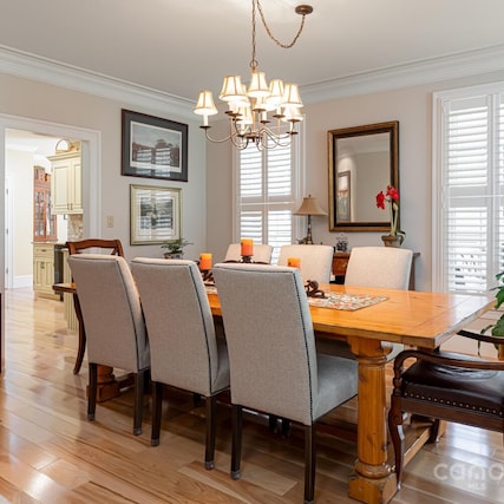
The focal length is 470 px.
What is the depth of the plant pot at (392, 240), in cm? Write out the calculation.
Edges: (380, 239), (403, 240)
Real size ≈ 20.6 cm
Apparent size = √((403 - 380)² + (240 - 239)²) = 23 px
Depth = focal length × real size / apparent size = 470 × 20.6 / 23 = 421.0 cm
